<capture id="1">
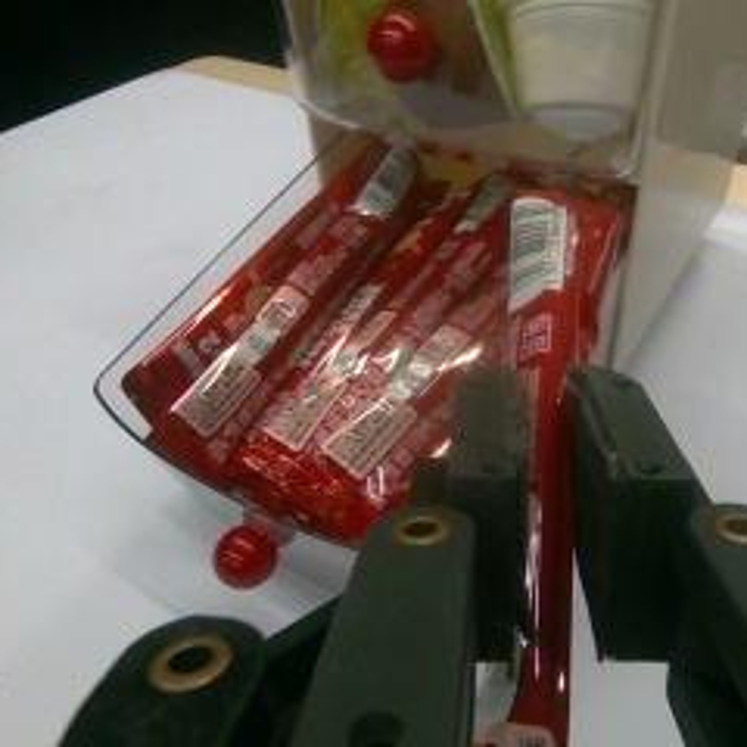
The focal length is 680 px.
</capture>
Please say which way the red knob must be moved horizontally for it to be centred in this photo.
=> right
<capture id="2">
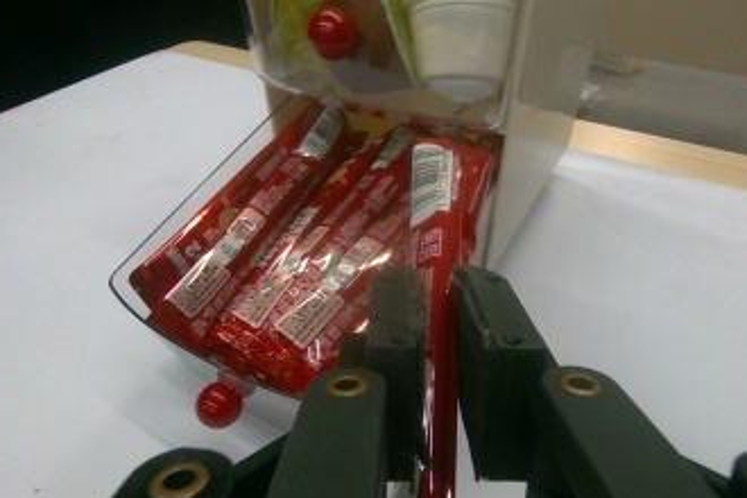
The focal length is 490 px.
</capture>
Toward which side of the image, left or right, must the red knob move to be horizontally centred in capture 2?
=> right
